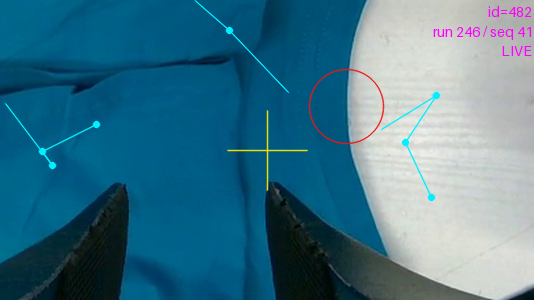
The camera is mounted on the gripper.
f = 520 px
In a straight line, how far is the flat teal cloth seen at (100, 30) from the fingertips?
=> About 11.6 centimeters
